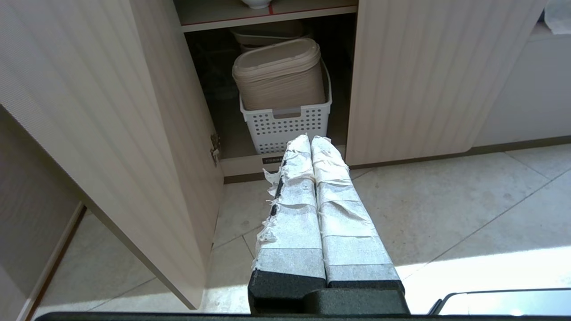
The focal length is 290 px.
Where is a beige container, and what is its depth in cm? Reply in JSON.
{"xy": [276, 72], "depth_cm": 74.5}
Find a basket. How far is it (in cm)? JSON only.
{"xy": [274, 127], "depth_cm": 84.9}
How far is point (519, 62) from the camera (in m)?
0.726
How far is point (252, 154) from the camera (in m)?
0.934
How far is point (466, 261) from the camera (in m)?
0.734
